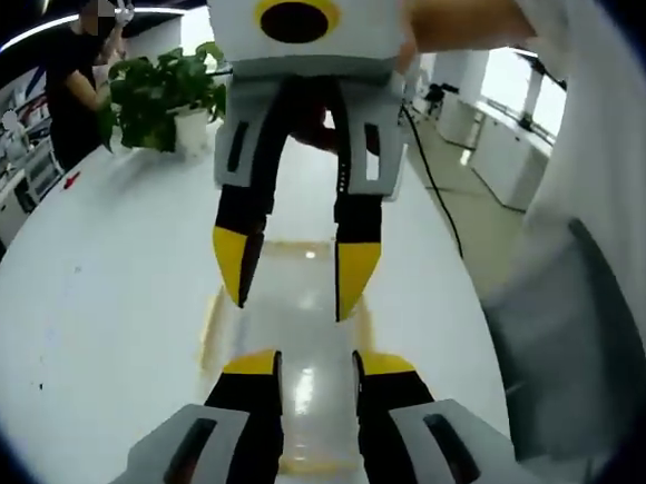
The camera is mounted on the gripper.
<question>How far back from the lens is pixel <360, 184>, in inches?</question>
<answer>I'd estimate 4.3 inches.</answer>
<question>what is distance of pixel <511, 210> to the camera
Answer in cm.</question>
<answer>Estimated at 202.2 centimeters.</answer>
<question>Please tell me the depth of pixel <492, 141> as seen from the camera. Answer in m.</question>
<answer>That's 2.054 meters.</answer>
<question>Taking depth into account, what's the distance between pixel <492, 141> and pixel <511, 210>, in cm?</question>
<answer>Best guess: 83.3 centimeters.</answer>
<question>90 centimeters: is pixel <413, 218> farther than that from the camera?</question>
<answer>Nope</answer>
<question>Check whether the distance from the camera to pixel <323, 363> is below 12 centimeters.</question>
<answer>Nope</answer>
